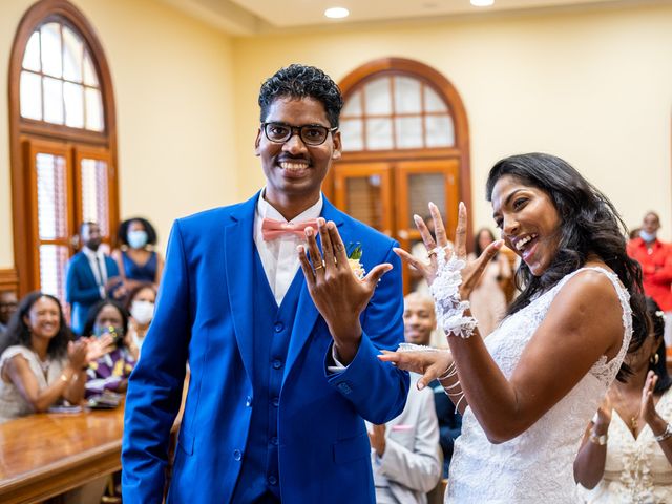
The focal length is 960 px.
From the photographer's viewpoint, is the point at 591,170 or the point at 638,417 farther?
the point at 591,170

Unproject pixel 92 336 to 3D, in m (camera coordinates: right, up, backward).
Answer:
(-1.38, -0.48, -5.43)

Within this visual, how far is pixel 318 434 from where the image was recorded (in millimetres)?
1948

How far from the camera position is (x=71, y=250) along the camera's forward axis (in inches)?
308

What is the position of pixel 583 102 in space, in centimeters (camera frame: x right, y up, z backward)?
(269, 163, -1043)

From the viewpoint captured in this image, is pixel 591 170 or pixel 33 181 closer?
pixel 33 181

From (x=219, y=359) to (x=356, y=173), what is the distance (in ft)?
29.5

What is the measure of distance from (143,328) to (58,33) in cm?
310

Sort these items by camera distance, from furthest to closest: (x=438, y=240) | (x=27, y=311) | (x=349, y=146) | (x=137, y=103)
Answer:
(x=349, y=146)
(x=137, y=103)
(x=27, y=311)
(x=438, y=240)

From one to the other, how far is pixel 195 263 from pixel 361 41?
29.9ft

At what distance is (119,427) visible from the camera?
13.1 feet

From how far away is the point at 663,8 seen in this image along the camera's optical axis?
10.3m

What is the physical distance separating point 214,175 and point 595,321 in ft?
29.3

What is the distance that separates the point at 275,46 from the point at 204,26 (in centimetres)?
96

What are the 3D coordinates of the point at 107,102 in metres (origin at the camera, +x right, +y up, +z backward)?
(-2.03, 1.33, -8.51)

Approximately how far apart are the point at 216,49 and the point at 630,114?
15.0 ft

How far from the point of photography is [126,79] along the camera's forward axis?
8.84 metres

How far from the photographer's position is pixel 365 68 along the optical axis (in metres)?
10.7

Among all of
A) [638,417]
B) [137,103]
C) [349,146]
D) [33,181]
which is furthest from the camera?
[349,146]

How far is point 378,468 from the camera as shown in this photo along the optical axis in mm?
3562

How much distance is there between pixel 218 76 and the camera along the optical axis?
10727 millimetres

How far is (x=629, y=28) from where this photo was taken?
1030 centimetres

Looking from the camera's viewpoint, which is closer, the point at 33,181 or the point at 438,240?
the point at 438,240
